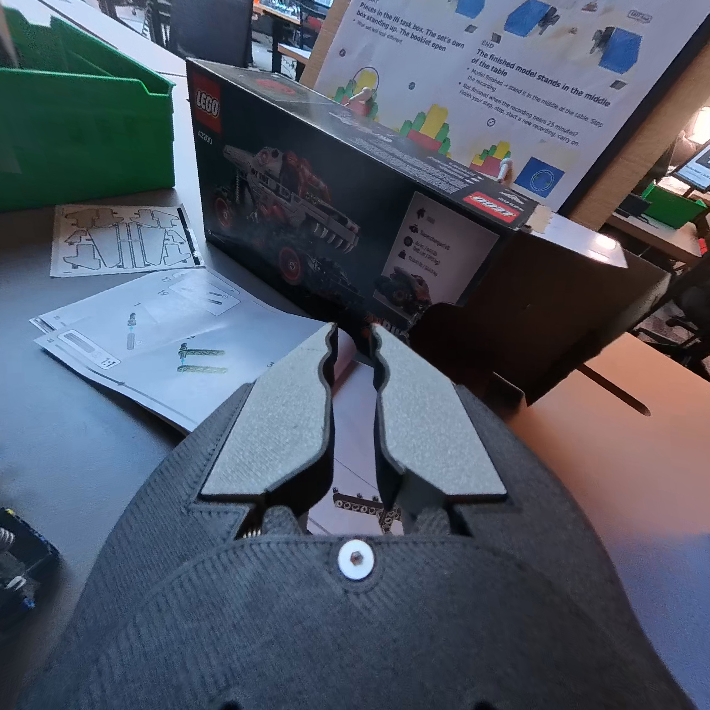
- further back: the surface at x=87, y=34 or the surface at x=470, y=309: the surface at x=87, y=34
- further back: the surface at x=450, y=96 or the surface at x=248, y=341: the surface at x=450, y=96
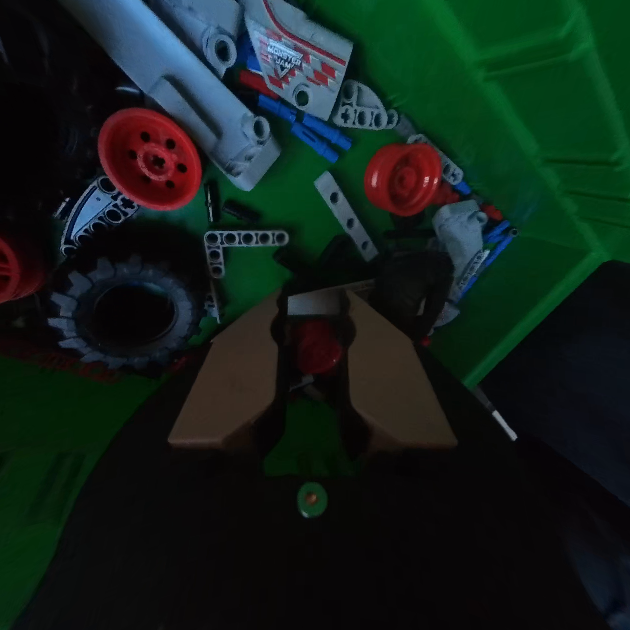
- further back: the surface at x=280, y=375 or the surface at x=528, y=569: the surface at x=280, y=375
- further back: the surface at x=517, y=224 or the surface at x=86, y=283: the surface at x=517, y=224
